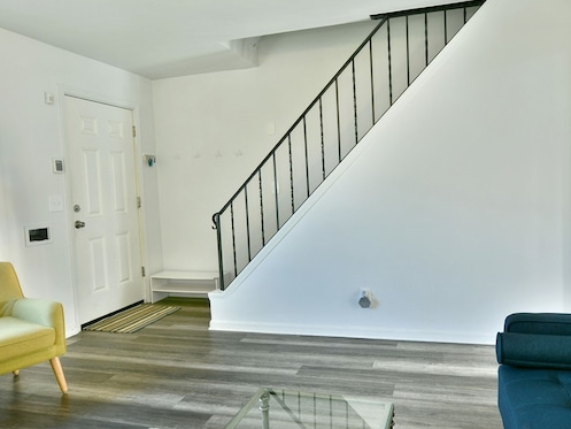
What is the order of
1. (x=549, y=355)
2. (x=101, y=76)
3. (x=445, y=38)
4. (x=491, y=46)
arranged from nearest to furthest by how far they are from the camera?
(x=549, y=355), (x=491, y=46), (x=445, y=38), (x=101, y=76)

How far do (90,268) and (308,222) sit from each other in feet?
7.17

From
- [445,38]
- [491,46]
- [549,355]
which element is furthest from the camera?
[445,38]

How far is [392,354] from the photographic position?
2.97m

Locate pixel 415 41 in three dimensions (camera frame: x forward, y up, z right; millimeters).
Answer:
(3760, 1593, 1203)

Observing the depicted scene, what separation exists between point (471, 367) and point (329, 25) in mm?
2996

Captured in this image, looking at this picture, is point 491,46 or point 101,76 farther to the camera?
point 101,76

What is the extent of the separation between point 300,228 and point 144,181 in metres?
2.13

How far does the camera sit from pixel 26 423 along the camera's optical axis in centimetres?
236

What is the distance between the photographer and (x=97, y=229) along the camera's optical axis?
13.6ft

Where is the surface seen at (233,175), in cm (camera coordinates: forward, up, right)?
(459, 43, -56)

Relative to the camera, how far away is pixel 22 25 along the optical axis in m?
3.22

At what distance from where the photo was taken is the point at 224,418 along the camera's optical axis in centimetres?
229

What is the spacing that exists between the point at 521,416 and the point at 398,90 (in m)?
3.18

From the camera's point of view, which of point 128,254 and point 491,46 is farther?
point 128,254

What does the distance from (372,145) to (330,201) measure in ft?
1.84

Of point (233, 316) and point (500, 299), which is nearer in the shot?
point (500, 299)

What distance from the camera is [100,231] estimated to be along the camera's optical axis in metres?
4.19

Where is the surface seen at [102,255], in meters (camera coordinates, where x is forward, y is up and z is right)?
(4.22, -0.41, -1.79)

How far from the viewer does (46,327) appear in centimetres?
260

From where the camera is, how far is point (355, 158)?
10.7 feet

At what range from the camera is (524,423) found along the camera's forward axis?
1.31 meters

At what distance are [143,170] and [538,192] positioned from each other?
383cm
